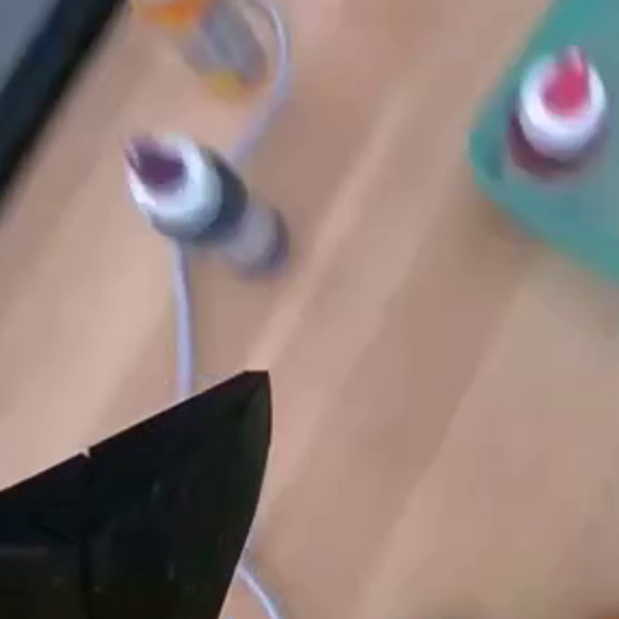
What's the actual width across the red-capped bottle at column 559, row 128?
3.0 cm
Distance of the red cap at column 568, row 85 from the lens?
22.4 cm
What is the direct line distance between the red-capped bottle at column 559, row 128 and the red cap at column 568, row 85?
1.4 cm
